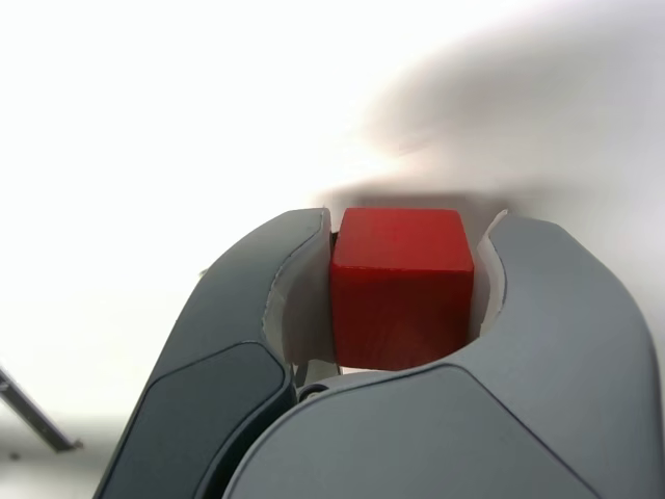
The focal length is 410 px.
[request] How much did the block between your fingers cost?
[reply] I can't tell its price from the photo.
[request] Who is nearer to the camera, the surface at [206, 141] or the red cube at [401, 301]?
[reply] red cube at [401, 301]
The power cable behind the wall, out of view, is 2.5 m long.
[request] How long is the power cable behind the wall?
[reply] The power cable behind the wall is 2.5 m long.
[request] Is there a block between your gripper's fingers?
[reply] Yes, there is a block between my gripper's fingers.
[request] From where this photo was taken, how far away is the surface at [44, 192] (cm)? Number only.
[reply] 19.6
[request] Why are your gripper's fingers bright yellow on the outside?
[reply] They're grey, not yellow.
